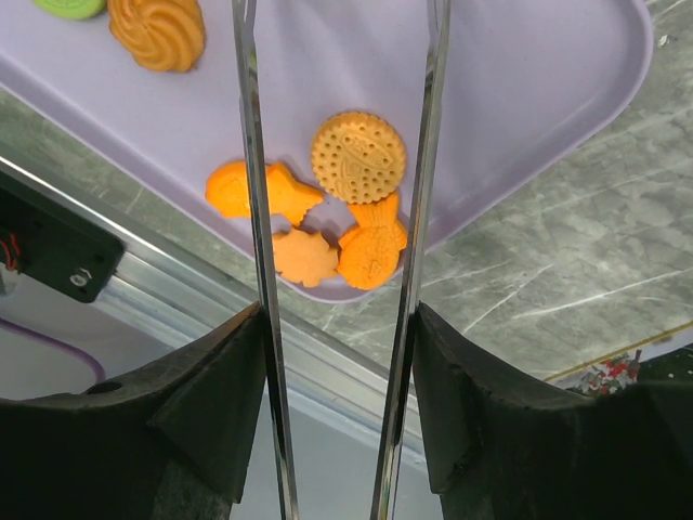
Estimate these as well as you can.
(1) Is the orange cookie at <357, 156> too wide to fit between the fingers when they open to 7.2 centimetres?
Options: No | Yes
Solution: No
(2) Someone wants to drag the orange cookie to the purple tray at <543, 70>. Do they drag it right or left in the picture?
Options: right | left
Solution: right
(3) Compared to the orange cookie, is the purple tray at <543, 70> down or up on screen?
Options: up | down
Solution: up
